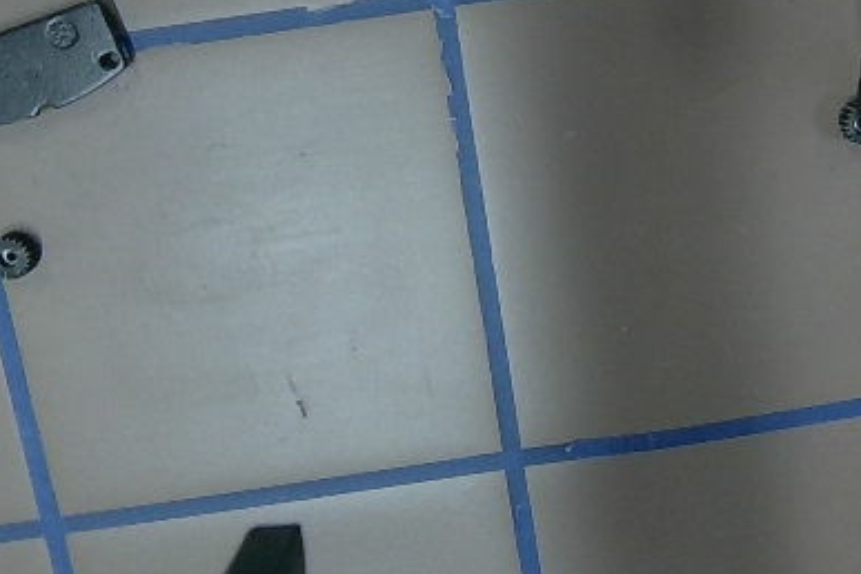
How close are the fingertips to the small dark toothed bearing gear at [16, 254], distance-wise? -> 42.8 centimetres
